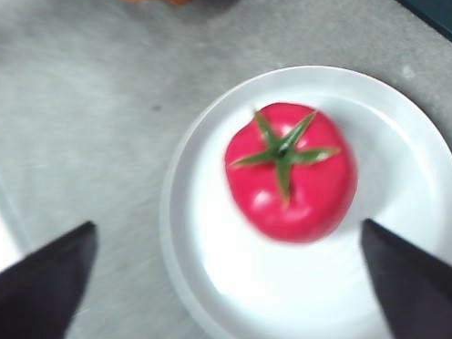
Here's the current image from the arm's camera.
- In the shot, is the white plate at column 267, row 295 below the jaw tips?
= yes
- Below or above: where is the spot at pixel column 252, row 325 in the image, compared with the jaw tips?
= below
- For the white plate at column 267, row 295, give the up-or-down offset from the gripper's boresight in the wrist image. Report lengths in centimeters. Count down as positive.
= +11.9
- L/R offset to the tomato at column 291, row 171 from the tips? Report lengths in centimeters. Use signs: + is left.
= -3.3
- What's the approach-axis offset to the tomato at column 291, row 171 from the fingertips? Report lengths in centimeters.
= 9.7
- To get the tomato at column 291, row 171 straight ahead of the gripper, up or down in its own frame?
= down
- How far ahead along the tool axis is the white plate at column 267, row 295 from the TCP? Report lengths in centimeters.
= 10.4
